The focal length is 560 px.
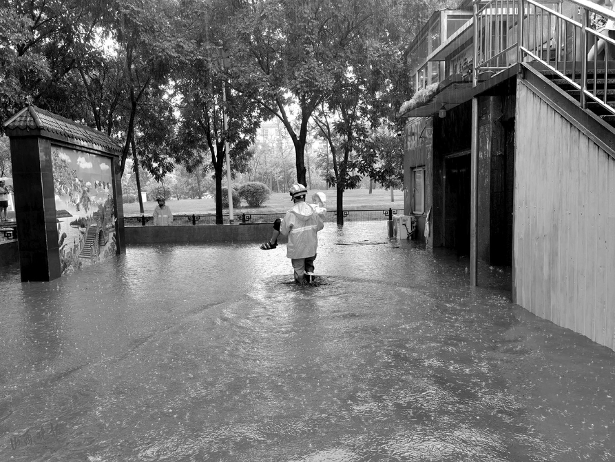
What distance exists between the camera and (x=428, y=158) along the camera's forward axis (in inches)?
589

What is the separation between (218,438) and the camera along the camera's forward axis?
12.2ft

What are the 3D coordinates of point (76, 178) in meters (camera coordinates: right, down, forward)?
(-4.98, -1.14, 12.02)

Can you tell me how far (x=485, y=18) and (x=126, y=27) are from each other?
11.0 meters

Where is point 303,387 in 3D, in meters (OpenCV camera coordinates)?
(-0.03, 1.30, 4.61)

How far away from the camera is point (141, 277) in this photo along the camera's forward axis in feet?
35.2

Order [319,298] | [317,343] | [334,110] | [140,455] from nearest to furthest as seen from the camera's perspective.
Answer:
1. [140,455]
2. [317,343]
3. [319,298]
4. [334,110]

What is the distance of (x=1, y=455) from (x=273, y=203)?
131 feet

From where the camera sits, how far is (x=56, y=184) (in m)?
11.0

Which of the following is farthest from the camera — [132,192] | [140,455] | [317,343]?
[132,192]

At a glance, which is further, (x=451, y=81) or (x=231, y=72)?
(x=231, y=72)

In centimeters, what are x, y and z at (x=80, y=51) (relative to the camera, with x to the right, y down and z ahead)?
(-677, -536, 1662)

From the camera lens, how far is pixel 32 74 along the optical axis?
15.3 m

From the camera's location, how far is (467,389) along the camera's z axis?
4.47 m

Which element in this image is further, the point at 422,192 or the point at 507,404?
the point at 422,192

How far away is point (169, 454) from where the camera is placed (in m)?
3.53

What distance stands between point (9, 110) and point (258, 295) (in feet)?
33.7

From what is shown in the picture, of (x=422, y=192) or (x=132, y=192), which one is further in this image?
(x=132, y=192)

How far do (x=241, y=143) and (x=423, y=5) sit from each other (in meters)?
9.18

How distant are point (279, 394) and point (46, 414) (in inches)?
69.4

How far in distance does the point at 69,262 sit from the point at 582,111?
9.73m

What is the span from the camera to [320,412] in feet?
13.4

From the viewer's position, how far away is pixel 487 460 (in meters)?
3.36
